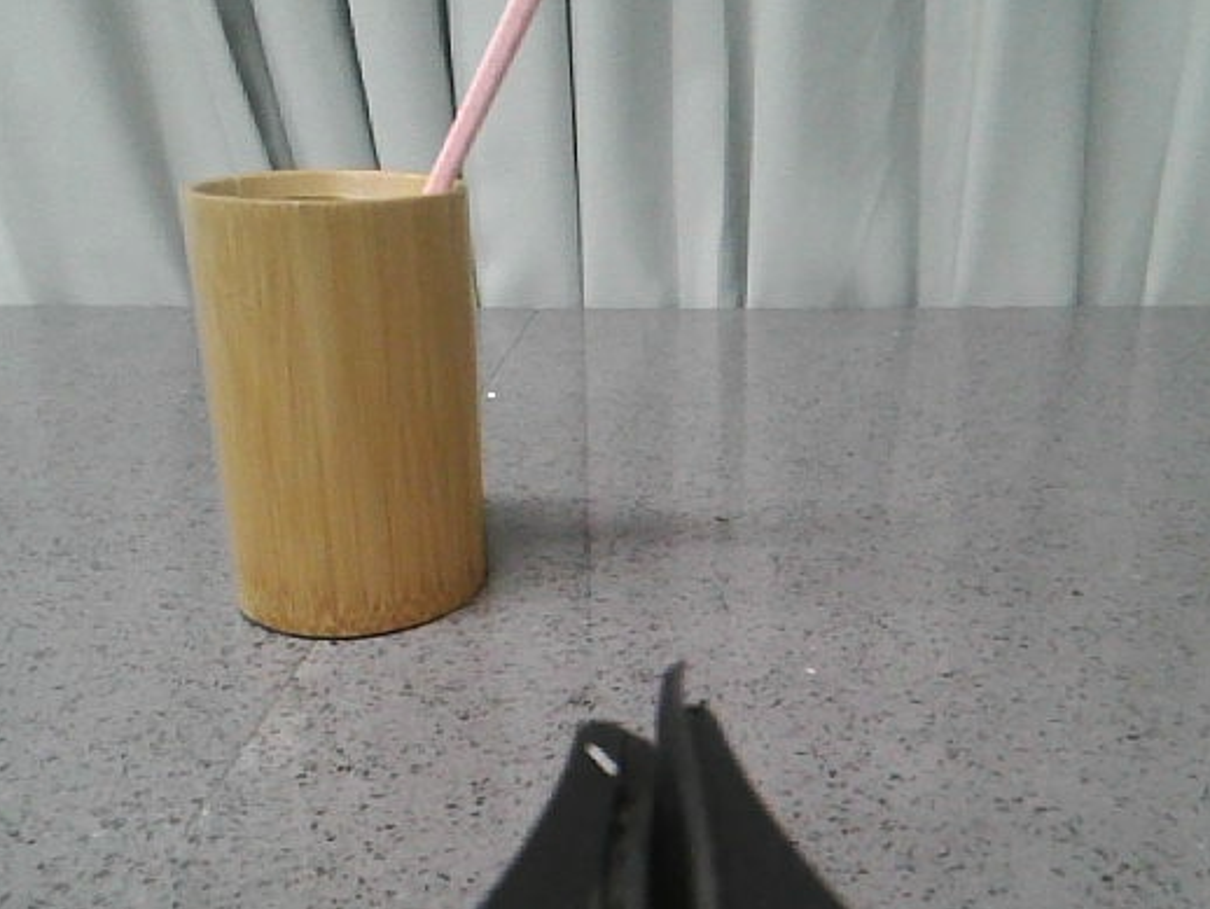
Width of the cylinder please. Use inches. ~3.1 inches.
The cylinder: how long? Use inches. ~5.9 inches.
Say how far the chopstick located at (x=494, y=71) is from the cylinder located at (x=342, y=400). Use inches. ~4.0 inches.
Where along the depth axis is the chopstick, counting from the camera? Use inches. ~12.7 inches.
